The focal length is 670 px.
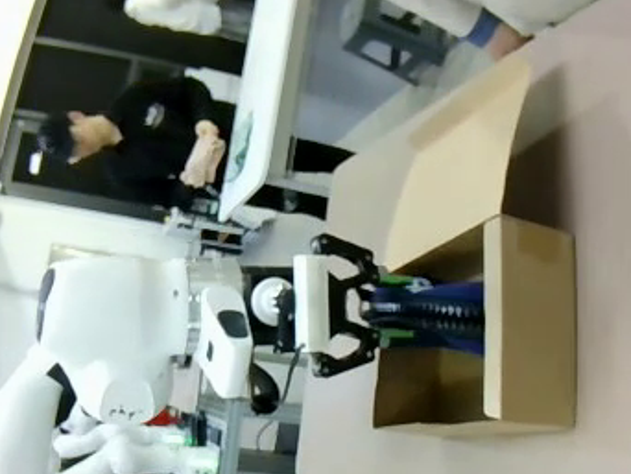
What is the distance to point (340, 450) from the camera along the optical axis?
1023 millimetres

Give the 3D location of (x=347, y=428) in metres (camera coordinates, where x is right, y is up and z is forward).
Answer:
(0.051, -0.297, 1.019)

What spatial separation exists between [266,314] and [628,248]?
12.30 inches

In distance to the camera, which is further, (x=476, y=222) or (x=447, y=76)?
(x=447, y=76)

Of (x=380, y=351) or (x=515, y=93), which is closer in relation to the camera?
(x=515, y=93)

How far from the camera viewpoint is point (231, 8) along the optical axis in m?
6.106

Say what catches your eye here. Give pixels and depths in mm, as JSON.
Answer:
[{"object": "box", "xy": [530, 325], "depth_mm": 564}]

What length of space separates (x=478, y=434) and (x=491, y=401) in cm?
8.4

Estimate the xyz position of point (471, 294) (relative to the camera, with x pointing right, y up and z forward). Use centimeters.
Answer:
(15.0, -5.3, 63.6)

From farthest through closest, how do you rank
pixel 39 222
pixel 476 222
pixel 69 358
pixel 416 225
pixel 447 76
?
pixel 39 222, pixel 447 76, pixel 416 225, pixel 476 222, pixel 69 358

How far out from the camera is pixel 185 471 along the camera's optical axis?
7.716 ft

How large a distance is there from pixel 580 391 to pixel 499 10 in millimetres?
471

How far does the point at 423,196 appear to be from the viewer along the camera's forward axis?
2.447ft

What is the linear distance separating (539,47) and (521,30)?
3.99 inches

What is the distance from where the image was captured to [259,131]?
2.034 m

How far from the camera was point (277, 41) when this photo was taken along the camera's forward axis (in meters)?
2.106

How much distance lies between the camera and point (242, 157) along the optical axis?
7.129 ft

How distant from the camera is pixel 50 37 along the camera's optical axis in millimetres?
6716
